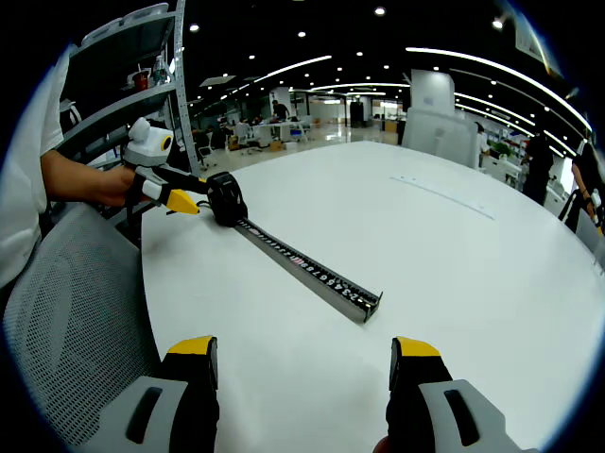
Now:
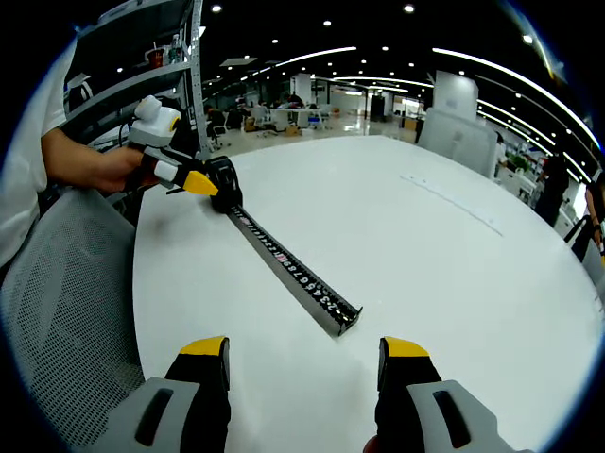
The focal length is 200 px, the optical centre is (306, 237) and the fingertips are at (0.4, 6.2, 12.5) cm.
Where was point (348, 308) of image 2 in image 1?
[369, 296]
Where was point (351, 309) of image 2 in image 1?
[371, 296]
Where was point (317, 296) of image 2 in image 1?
[338, 290]
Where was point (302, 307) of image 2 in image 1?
[326, 302]
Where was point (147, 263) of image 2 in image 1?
[157, 280]
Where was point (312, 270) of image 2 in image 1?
[328, 267]
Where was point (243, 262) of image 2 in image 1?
[256, 270]
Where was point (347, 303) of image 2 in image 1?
[367, 291]
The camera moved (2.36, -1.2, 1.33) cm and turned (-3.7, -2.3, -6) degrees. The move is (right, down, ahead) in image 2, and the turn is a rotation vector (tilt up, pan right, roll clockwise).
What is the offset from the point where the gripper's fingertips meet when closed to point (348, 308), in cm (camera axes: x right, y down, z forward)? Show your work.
Same point in image 1: (369, 296)
Lens distortion: small
Corrected for the turn = (369, 296) rotated by (3.7, 2.3, 6) degrees = (371, 289)
Shift in x = 371 - 348 = 23 px
Pixels from centre = 371 - 306 = 65 px
Depth = (focal length × move right - pixels from centre × move ahead) / shift = (200 × 2.36 - 65 × 1.33) / 23 = (472 - 86.45) / 23 = 385.55 / 23 = 16.8 cm
Right of the camera ≈ 3.8 cm
Down from the camera ≈ 6.3 cm
From the fingertips = (right, down, depth) - fingertips = (3.8, 6.3, 16.8) - (0.4, 6.2, 12.5) = (3.4, 0.1, 4.3) cm
Between the fingers? no
